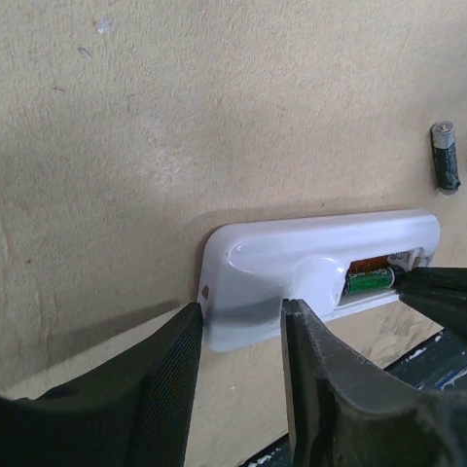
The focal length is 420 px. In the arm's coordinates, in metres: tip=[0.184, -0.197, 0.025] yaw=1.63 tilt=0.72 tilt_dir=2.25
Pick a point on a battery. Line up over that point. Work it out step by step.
Battery: pixel (443, 130)
Where the gripper would land: (246, 304)
Error right in the picture ≈ 0.119 m
Error up in the picture ≈ 0.047 m
Picture right, in the arm's axes = (cos(yaw), sin(yaw)) = (cos(1.63), sin(1.63)) = (-0.059, 0.998)
Picture up, in the arm's axes = (-sin(yaw), cos(yaw)) = (-0.998, -0.059)
Move = error right · picture right + error up · picture up = 0.119 · (-0.059, 0.998) + 0.047 · (-0.998, -0.059) = (-0.054, 0.116) m
Target = tip + move = (0.184, -0.197) + (-0.054, 0.116) = (0.130, -0.081) m
Length of the move = √((-0.054)² + 0.116²) = 0.128 m
Lined up already (within 0.02 m)? 0.128 ≥ 0.02, so no
